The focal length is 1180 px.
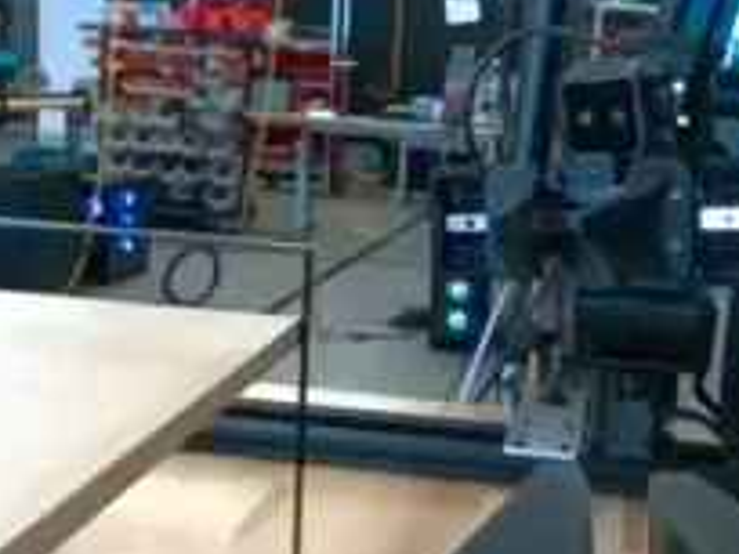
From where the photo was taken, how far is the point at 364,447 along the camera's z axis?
723 millimetres

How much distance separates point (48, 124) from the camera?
3.989 m

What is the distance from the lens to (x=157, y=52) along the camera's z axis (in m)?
3.976

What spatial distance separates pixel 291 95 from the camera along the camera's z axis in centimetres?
403.4

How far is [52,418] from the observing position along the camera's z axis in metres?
0.395

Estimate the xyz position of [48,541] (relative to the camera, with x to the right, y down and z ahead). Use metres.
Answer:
(-0.082, 0.069, 0.316)

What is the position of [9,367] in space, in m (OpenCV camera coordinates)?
(-0.131, 0.034, 0.451)

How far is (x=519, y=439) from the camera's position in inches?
28.45

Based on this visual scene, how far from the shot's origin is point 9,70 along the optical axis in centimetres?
400.4

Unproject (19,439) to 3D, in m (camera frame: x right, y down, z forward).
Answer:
(-0.106, 0.050, 0.374)

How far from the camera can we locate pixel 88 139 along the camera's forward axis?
13.040ft

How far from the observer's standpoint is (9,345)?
1.576ft
